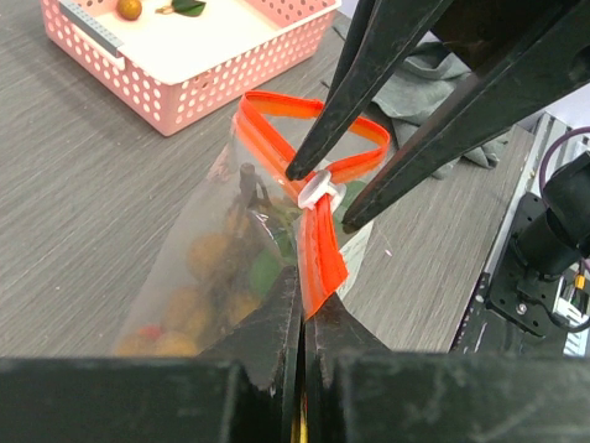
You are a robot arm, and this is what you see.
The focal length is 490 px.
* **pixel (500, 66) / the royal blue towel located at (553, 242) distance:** not in the image
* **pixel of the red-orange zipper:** (322, 255)
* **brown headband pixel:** not in view
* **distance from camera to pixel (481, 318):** 48.5 centimeters
